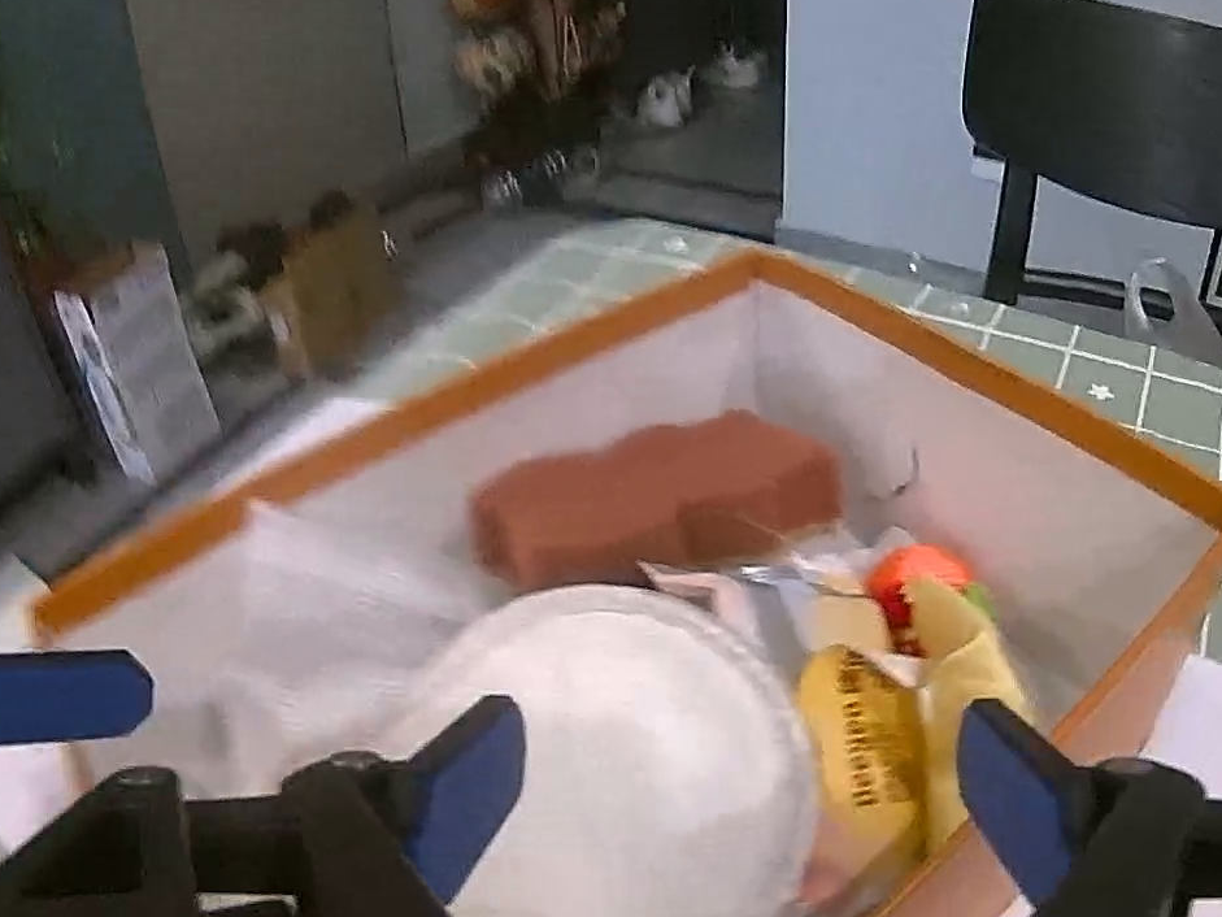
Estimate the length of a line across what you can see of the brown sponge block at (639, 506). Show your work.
Physical size: about 12.5 cm
Edge pixels: (473, 540), (840, 465)
Size in the image = sqrt((840 - 473)^2 + (540 - 465)^2) = 375 px
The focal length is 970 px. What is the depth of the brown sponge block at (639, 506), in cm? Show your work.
Depth = focal length * physical size / size in the image = 970 * 12.5 / 375 = 32.3 cm
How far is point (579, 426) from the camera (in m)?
0.340
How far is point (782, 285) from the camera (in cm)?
36.5
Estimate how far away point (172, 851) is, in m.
0.071
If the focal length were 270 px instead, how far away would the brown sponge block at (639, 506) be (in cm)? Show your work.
Depth = focal length * physical size / size in the image = 270 * 12.5 / 375 = 9.0 cm
